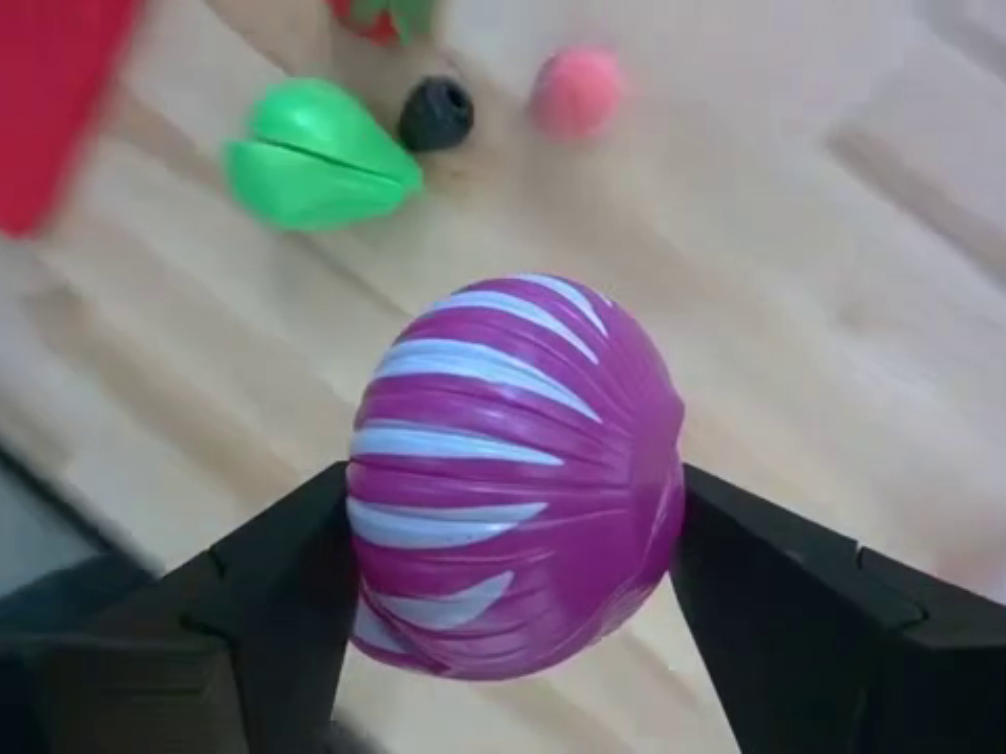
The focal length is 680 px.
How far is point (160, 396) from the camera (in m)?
0.301
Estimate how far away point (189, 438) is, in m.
0.303
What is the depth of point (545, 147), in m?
0.231
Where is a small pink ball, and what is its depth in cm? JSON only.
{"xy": [573, 91], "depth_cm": 20.0}
